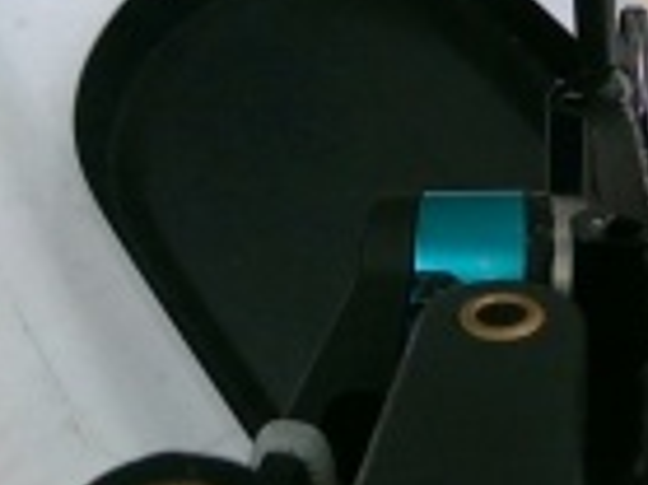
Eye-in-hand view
Looking at the spot at pixel column 613, row 132 and the spot at pixel column 319, row 268, what sits nearer the lens is the spot at pixel column 613, row 132.
For the spot at pixel column 440, row 319 versus the spot at pixel column 20, row 16, closer to the camera is the spot at pixel column 440, row 319.
The spot at pixel column 342, row 34 appears at a camera distance of three hundred eighty-six millimetres.
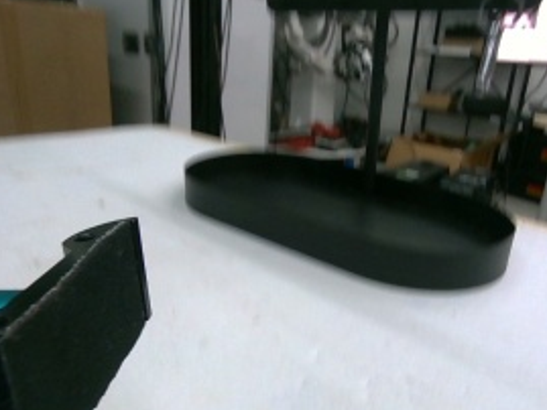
Looking at the spot at pixel column 324, row 350 and the spot at pixel column 529, row 291, what sits nearer the lens is the spot at pixel column 324, row 350.
For the spot at pixel column 70, row 370 versus the spot at pixel column 419, row 92, closer to the camera is the spot at pixel column 70, row 370.
The spot at pixel column 218, row 183 appears at a camera distance of four hundred sixty-one millimetres.
